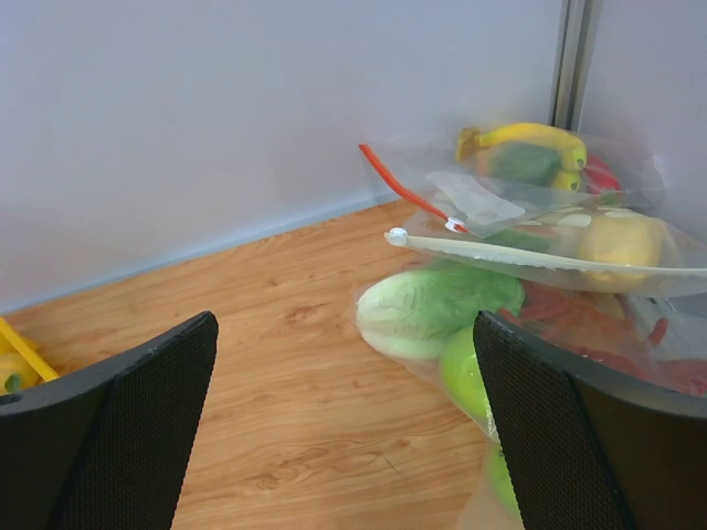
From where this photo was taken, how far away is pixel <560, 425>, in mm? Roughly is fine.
90
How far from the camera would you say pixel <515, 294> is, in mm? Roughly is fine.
404
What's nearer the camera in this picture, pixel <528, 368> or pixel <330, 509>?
pixel <528, 368>
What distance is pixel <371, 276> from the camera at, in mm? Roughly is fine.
564
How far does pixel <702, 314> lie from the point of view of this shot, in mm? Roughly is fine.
405
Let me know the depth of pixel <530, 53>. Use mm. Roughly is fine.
515
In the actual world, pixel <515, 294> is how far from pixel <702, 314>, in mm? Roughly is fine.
182
